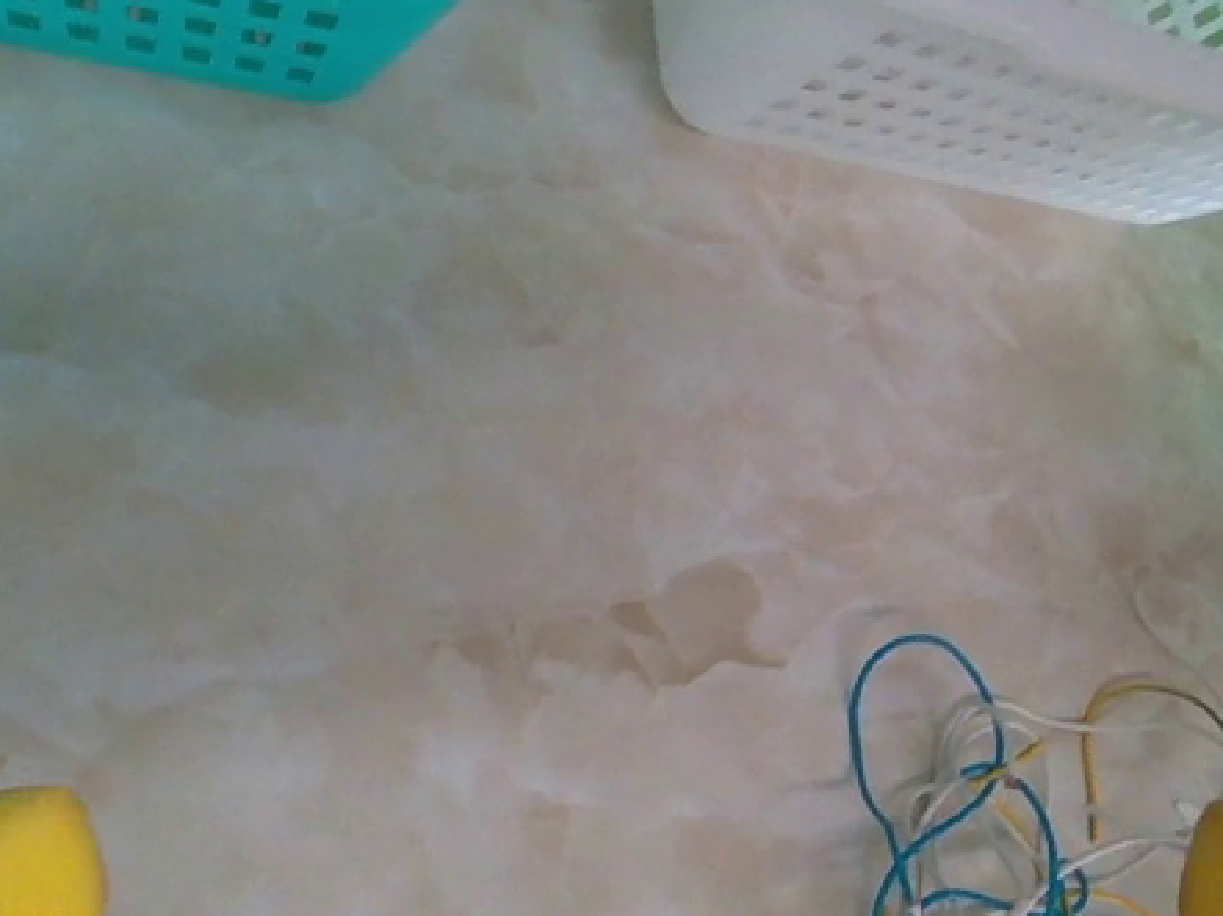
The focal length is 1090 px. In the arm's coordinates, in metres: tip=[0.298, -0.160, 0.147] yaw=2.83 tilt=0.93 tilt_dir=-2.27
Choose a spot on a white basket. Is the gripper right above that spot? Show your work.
White basket: pixel (1144, 48)
Going straight down, the gripper lands at: (319, 868)
Gap right in the picture ≈ 0.123 m
Gap up in the picture ≈ 0.155 m
Picture right, in the arm's axes = (cos(yaw), sin(yaw)) = (cos(2.83), sin(2.83)) = (-0.952, 0.307)
Picture up, in the arm's axes = (-sin(yaw), cos(yaw)) = (-0.307, -0.952)
Move = gap right × picture right + gap up × picture up = 0.123 × (-0.952, 0.307) + 0.155 × (-0.307, -0.952) = (-0.165, -0.110) m
Goal = tip + move = (0.298, -0.160) + (-0.165, -0.110) = (0.133, -0.270) m
Length of the move = √((-0.165)² + (-0.110)²) = 0.198 m
Lined up (within 0.02 m)? 0.198 ≥ 0.02, so no
